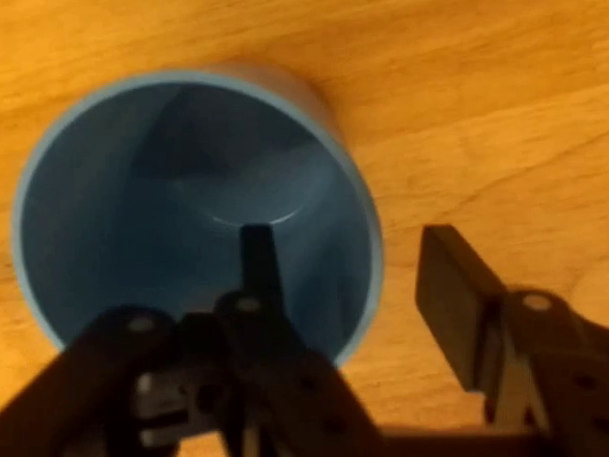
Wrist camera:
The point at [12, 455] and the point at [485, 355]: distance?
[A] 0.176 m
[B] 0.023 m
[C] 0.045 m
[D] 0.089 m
D
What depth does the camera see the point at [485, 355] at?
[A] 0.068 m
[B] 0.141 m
B
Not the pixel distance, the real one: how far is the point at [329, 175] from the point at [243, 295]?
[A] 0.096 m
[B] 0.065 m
A
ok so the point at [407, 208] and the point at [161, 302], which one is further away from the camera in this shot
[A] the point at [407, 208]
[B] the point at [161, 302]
A
